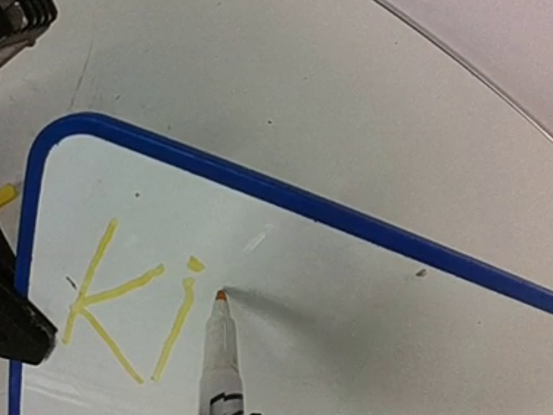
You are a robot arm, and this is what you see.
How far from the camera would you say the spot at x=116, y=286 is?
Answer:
around 14.8 centimetres
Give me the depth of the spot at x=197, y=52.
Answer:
around 44.9 centimetres
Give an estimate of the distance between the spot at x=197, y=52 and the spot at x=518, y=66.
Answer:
around 36.9 centimetres
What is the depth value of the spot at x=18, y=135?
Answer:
around 35.6 centimetres
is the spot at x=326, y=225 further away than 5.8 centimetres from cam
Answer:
yes
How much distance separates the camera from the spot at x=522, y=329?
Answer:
around 13.6 centimetres
